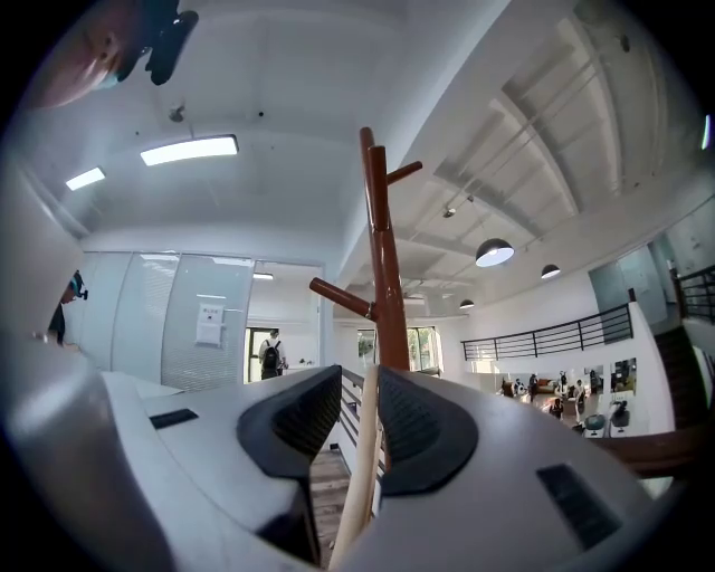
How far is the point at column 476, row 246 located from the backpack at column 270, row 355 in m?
5.98
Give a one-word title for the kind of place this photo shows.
Indoors
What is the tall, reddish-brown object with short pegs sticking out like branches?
It looks like a wooden coat rack.
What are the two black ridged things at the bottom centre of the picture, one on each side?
your gripper's fingertips
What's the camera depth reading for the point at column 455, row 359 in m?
6.37
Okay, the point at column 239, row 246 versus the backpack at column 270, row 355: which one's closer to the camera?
point at column 239, row 246
